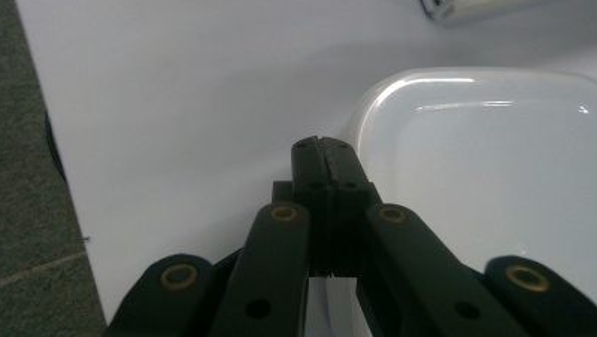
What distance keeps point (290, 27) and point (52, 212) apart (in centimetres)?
95.3

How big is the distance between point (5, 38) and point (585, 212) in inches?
48.75

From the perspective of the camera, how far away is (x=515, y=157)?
0.580 feet

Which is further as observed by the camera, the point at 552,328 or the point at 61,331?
the point at 61,331

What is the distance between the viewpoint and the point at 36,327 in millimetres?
806

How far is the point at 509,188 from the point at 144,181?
0.608ft

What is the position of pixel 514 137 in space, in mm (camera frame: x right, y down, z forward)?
(119, -17, 178)

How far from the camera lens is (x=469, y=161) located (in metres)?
0.172

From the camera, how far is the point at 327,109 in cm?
16.3

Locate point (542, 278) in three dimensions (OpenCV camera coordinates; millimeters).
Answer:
(46, 21, 60)

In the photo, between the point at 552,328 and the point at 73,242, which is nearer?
the point at 552,328

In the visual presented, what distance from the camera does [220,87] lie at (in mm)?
156

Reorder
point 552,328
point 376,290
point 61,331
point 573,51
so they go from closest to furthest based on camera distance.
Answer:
point 552,328 < point 376,290 < point 573,51 < point 61,331

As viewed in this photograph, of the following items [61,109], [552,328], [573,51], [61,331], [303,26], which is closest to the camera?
[552,328]

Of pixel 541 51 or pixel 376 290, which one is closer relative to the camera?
pixel 376 290

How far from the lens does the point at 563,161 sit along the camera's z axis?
181 millimetres

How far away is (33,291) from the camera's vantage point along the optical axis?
0.815 m

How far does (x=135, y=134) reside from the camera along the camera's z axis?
14.7cm

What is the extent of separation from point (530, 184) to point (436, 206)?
59 mm

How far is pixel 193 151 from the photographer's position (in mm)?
150

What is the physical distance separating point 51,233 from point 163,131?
3.024 ft

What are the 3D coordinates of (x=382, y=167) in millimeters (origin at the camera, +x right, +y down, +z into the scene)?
(42, 0, 161)

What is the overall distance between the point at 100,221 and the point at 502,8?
241 mm
